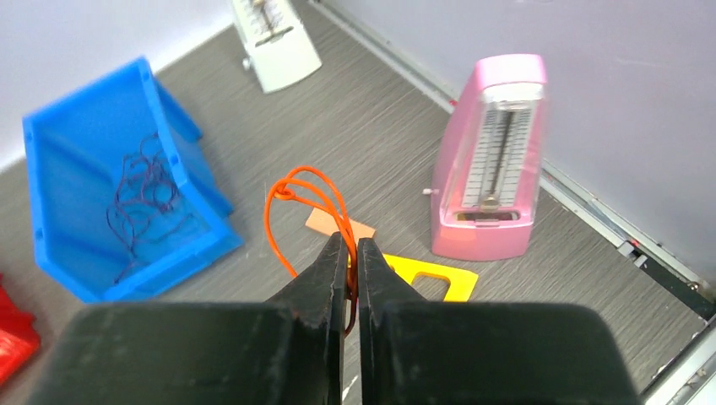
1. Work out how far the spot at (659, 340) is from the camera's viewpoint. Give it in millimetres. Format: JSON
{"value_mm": 313}
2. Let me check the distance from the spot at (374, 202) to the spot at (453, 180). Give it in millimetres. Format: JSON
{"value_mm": 142}
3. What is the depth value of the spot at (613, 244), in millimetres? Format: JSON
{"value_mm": 354}
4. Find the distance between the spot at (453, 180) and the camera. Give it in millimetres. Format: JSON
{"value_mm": 287}
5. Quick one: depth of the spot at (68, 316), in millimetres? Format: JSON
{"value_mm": 417}
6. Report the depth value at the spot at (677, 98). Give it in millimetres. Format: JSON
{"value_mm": 272}
